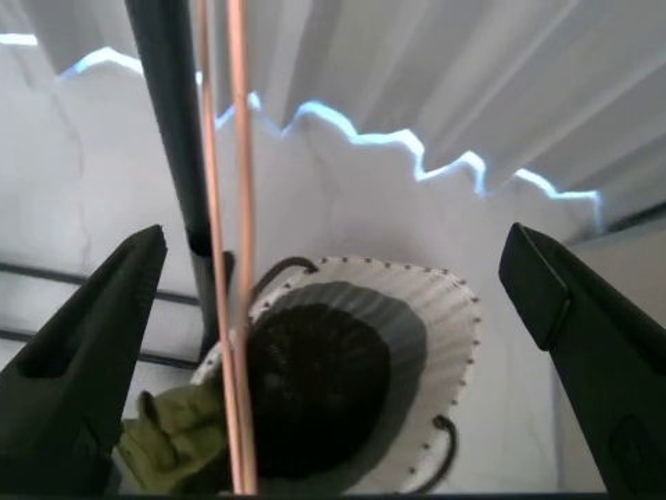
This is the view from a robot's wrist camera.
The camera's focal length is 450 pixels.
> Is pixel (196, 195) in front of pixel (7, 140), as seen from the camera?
Yes
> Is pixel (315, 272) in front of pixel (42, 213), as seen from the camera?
Yes
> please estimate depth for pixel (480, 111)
103.7 centimetres
